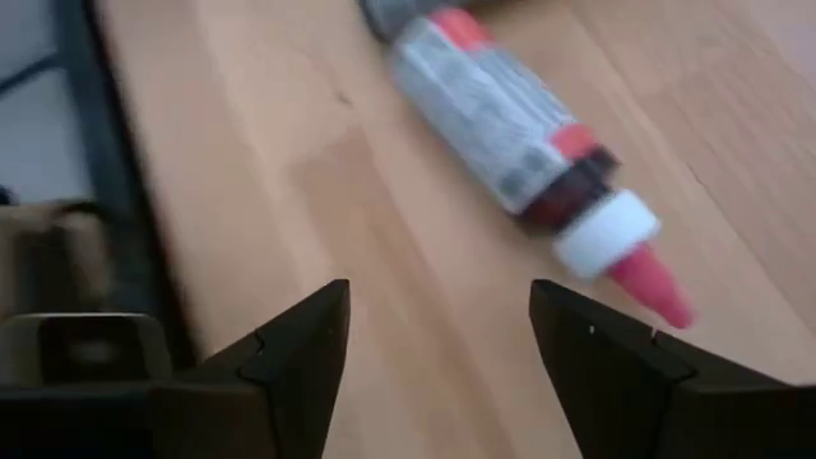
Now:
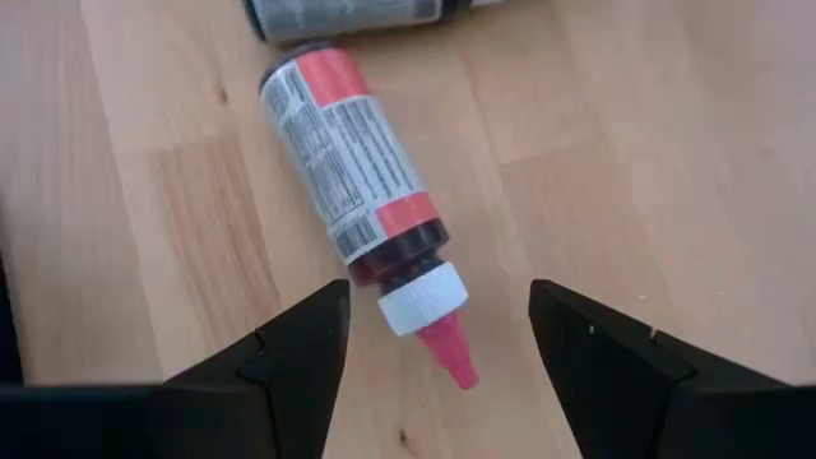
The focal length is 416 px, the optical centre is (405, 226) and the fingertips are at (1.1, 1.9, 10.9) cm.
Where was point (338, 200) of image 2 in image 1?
[499, 138]
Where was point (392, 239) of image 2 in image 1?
[567, 164]
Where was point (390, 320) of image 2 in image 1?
[570, 263]
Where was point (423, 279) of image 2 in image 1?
[602, 211]
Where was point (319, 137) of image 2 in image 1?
[468, 84]
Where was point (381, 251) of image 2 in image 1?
[557, 182]
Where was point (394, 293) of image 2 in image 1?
[571, 232]
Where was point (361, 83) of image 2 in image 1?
[490, 36]
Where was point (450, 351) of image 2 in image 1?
[650, 287]
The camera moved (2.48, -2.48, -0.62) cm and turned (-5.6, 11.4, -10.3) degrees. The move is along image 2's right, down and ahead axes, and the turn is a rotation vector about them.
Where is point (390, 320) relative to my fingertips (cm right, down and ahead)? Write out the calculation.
In image 1: (570, 263)
Lens distortion: small
Corrected for the turn = (570, 263) rotated by (5.6, -11.4, 10.3) degrees = (475, 241)
Shift in x = 475 - 390 = 85 px
Pixels from centre = 475 - 405 = 70 px
Depth = (focal length * move right - pixels from centre * move ahead) / shift = (416 * 2.48 - 70 * (-0.62)) / 85 = (1031.68 - (-43.4)) / 85 = 1075.08 / 85 = 12.6 cm
Right of the camera = (x - centre x) * depth / focal length = (390 - 405) * 12.6 / 416 = -0.5 cm
Down from the camera = (y - centre y) * depth / focal length = (320 - 226) * 12.6 / 416 = 2.8 cm
Offset = (right, down, depth) - fingertips = (-0.5, 2.8, 12.6) - (1.1, 1.9, 10.9) = (-1.6, 0.9, 1.7) cm
Is that point where the fingertips would close? maybe
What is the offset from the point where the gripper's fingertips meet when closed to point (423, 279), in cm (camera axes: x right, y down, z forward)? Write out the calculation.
In image 1: (602, 211)
Lens distortion: small
Corrected for the turn = (602, 211) rotated by (5.6, -11.4, 10.3) degrees = (512, 199)
Shift in x = 512 - 423 = 89 px
Pixels from centre = 512 - 405 = 107 px
Depth = (focal length * move right - pixels from centre * move ahead) / shift = (416 * 2.48 - 107 * (-0.62)) / 89 = (1031.68 - (-66.34)) / 89 = 1098.02 / 89 = 12.3 cm
Right of the camera = (x - centre x) * depth / focal length = (423 - 405) * 12.3 / 416 = 0.5 cm
Down from the camera = (y - centre y) * depth / focal length = (279 - 226) * 12.3 / 416 = 1.6 cm
Offset = (right, down, depth) - fingertips = (0.5, 1.6, 12.3) - (1.1, 1.9, 10.9) = (-0.6, -0.3, 1.4) cm
Is that point where the fingertips would close? maybe
